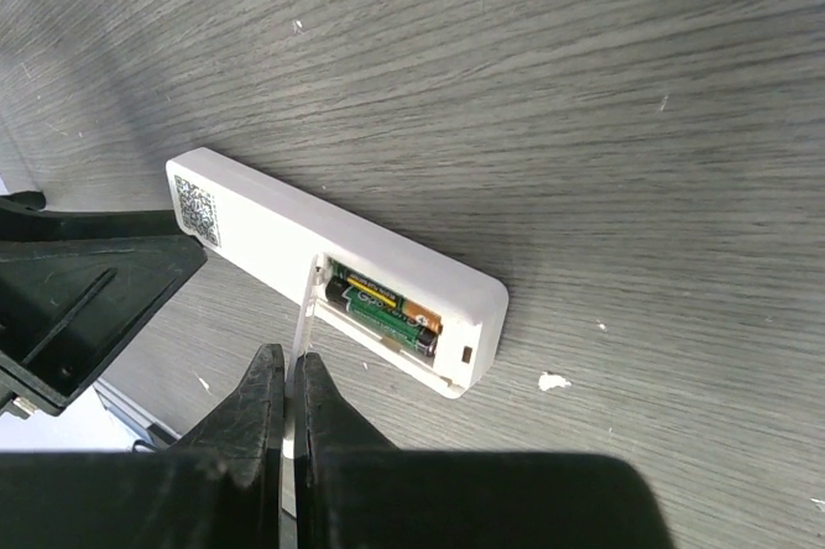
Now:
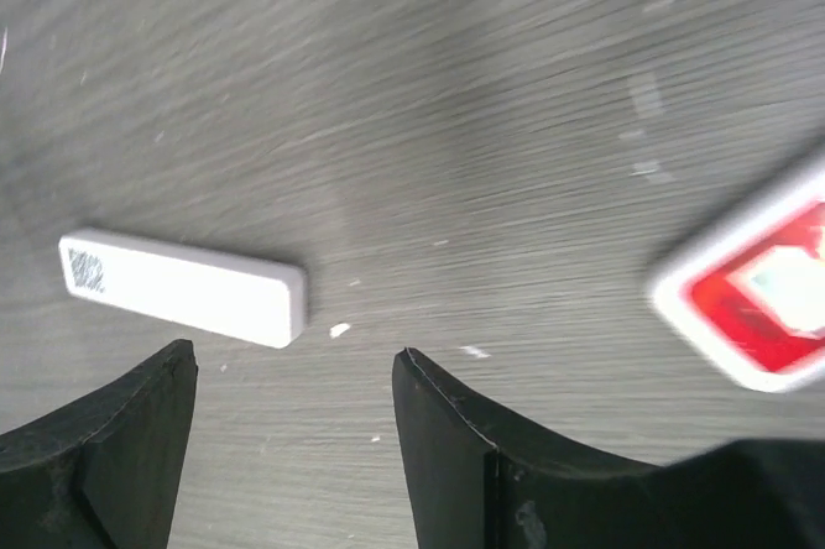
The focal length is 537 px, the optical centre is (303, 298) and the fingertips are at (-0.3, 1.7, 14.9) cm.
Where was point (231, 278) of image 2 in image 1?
[394, 278]
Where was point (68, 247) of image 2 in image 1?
[175, 175]
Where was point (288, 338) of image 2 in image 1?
[469, 379]
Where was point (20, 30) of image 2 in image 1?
out of view
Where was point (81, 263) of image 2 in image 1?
[190, 199]
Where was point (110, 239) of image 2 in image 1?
[226, 176]
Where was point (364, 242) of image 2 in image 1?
[624, 266]
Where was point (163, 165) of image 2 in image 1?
[304, 72]
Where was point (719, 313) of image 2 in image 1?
out of view
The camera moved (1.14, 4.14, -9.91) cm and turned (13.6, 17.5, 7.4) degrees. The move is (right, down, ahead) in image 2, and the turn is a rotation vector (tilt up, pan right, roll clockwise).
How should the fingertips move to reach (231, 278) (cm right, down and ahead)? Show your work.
In image 1: (394, 278)
Lens distortion: small
With the camera's turn undone = (394, 278) rotated by (-13.6, -17.5, -7.4) degrees = (234, 406)
Parallax in y = 406 − 278 = 128 px
Pixels from centre = 406 − 298 = 108 px
Depth = (focal length × move down − pixels from centre × move ahead) ÷ parallax = (537 × 4.14 − 108 × (-9.91)) ÷ 128 = (2223.18 − (-1070.28)) ÷ 128 = 3293.46 ÷ 128 = 25.7 cm
Right of the camera = (x − centre x) × depth ÷ focal length = (231 − 303) × 25.7 ÷ 537 = -3.4 cm
Down from the camera = (y − centre y) × depth ÷ focal length = (278 − 298) × 25.7 ÷ 537 = -1.0 cm
From the fingertips = (right, down, depth) − fingertips = (-3.4, -1.0, 25.7) − (-0.3, 1.7, 14.9) = (-3.1, -2.7, 10.8) cm
Between the fingers? no
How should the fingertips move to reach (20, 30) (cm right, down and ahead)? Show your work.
In image 1: out of view, so can't triangulate
Depth by eye ≈ 28.3 cm
Right of the camera ≈ -15.1 cm
Down from the camera ≈ -14.3 cm
From the fingertips = (right, down, depth) − fingertips = (-15.1, -14.3, 28.3) − (-0.3, 1.7, 14.9) = (-14.8, -16.0, 13.4) cm
Between the fingers? no
